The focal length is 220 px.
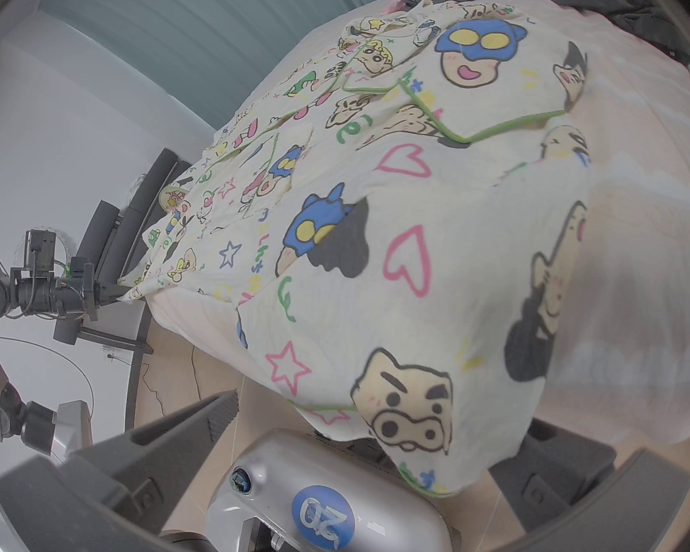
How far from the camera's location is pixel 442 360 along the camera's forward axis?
0.216ft

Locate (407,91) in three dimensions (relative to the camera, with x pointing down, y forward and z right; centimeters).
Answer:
(-9.9, 9.4, 3.4)

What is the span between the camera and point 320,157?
0.397 feet

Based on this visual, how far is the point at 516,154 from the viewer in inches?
2.58

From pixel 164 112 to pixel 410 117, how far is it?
7.699ft

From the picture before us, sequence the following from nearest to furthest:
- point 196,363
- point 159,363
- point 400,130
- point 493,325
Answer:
1. point 493,325
2. point 400,130
3. point 196,363
4. point 159,363

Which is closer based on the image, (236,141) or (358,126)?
(358,126)

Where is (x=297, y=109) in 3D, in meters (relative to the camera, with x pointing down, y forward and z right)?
(-0.172, 0.189, -0.047)

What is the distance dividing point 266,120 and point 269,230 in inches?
7.68

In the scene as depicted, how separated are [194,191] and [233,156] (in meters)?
0.08

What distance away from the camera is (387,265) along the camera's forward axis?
7.9cm

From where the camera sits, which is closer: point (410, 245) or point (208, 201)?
point (410, 245)

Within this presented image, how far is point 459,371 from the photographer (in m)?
0.06

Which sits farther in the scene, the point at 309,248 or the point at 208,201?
the point at 208,201

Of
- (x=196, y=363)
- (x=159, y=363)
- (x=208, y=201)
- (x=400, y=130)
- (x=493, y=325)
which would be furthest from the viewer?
(x=159, y=363)

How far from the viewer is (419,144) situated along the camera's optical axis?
8.2cm

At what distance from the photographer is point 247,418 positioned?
614 millimetres

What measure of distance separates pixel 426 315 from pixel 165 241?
350 millimetres

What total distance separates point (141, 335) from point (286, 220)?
2202 mm

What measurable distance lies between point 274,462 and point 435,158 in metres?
0.41

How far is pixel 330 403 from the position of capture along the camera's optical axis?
95 mm

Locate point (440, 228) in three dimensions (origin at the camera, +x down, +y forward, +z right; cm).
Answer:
(-1.7, 7.1, 3.3)

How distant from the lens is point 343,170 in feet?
0.34
